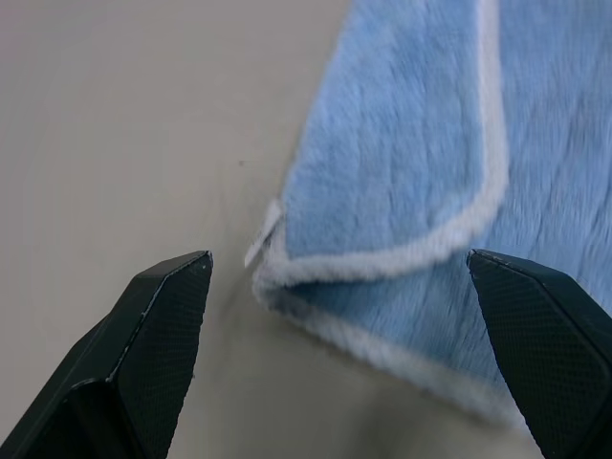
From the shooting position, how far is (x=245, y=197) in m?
0.15

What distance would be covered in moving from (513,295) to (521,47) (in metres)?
0.10

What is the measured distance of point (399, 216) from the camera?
119 mm

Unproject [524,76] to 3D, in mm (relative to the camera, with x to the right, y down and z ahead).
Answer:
(74, -52, 126)

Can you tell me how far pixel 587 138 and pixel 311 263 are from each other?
0.09 metres

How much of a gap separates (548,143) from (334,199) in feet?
0.23

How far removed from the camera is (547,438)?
0.07 m

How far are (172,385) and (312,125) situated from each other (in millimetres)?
105

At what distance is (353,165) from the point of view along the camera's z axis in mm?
132

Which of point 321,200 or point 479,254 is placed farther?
point 321,200

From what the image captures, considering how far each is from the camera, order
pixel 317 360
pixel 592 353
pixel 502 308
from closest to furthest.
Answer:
pixel 592 353 < pixel 502 308 < pixel 317 360

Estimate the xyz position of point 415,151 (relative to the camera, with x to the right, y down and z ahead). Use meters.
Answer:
(0.037, -0.027, 0.127)

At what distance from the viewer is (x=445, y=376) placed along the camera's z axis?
0.336 ft

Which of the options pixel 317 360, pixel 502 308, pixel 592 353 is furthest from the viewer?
pixel 317 360

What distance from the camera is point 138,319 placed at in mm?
64

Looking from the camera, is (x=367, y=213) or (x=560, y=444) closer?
(x=560, y=444)

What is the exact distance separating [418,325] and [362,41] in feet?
0.38

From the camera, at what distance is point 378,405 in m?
0.11

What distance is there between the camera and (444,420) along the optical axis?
99 millimetres

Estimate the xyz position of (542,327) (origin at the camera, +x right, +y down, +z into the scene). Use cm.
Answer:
(4.4, 1.8, 7.0)

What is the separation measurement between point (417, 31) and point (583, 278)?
10.6cm

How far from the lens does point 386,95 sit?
13.8cm

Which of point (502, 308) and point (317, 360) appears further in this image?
point (317, 360)
